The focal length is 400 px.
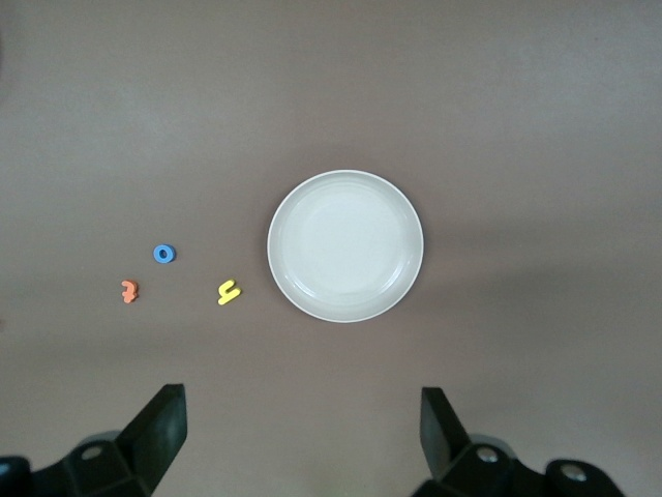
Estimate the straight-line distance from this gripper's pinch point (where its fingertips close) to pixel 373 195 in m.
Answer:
0.376

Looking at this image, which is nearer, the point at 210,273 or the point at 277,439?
the point at 210,273

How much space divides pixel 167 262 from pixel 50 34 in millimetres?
303

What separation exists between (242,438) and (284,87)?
0.498 metres

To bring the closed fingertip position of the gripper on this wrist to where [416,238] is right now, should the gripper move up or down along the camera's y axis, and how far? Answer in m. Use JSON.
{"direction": "up", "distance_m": 0.074}

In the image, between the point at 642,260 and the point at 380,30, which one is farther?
the point at 642,260

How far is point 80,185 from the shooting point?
0.513 m

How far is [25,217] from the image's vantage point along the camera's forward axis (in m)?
0.520

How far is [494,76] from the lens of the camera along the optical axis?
1.608 ft

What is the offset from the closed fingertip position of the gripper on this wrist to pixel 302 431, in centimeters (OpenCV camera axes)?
(-3.5, 20.9, 42.9)

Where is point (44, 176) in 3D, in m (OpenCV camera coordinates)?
(-0.371, -0.095, 0.509)

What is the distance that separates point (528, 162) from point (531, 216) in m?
0.072

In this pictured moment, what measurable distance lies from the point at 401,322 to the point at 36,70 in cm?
56.2

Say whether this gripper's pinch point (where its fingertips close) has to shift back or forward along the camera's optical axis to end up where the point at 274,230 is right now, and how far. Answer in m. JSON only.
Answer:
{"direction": "forward", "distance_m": 0.344}

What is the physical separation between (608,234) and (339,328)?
38.5 cm

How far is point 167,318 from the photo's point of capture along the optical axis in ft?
1.811

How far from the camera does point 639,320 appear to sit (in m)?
0.559

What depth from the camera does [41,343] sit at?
558 mm

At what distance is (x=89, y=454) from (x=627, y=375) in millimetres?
695

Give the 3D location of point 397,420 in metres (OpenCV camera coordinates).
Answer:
(0.095, 0.253, 0.591)

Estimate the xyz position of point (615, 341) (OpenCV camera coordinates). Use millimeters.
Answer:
(403, 130, 566)

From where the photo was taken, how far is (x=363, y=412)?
1.926 feet

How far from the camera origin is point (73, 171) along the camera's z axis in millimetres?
508

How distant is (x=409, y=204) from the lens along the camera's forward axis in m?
0.500

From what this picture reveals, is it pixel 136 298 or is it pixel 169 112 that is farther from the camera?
pixel 136 298
